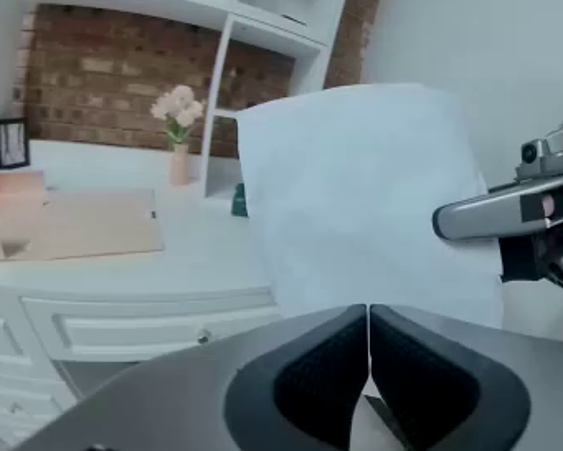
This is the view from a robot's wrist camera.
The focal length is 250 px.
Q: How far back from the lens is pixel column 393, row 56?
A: Close to 0.684 m.
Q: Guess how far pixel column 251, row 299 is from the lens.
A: I'd estimate 0.459 m.
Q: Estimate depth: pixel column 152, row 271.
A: I'd estimate 0.465 m.
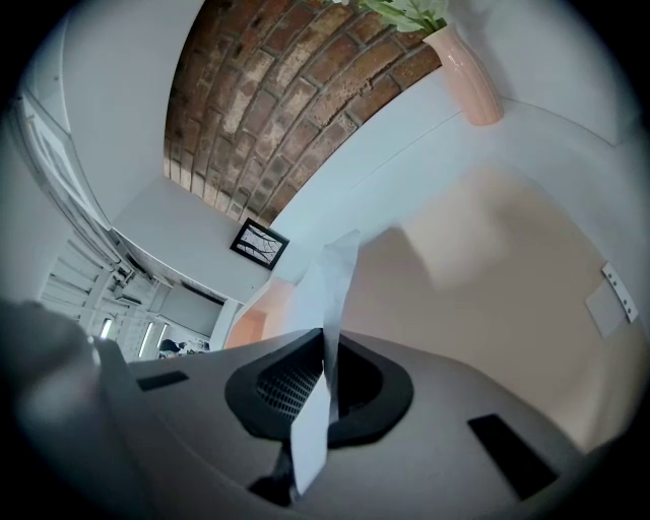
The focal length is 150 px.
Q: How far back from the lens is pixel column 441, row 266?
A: Close to 0.107 m.
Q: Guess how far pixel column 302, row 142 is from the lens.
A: I'd estimate 0.324 m.
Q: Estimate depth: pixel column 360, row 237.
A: I'd estimate 0.212 m.
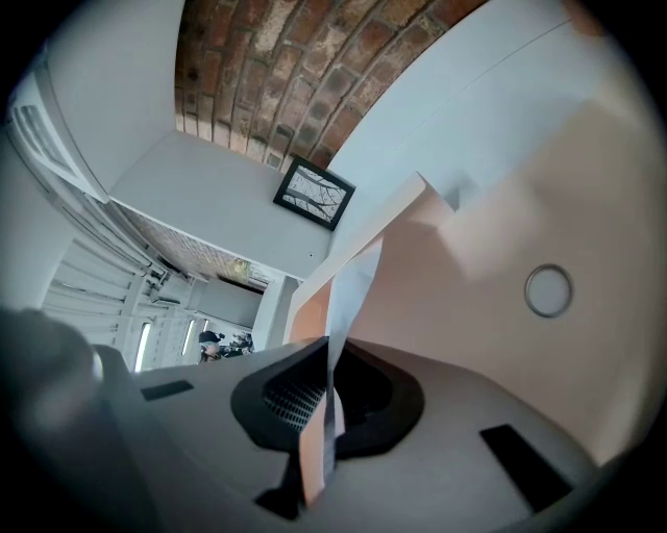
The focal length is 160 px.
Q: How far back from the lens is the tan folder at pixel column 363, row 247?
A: Close to 0.121 m.
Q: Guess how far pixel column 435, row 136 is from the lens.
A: I'd estimate 0.163 m.
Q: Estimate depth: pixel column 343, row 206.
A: I'd estimate 0.359 m.
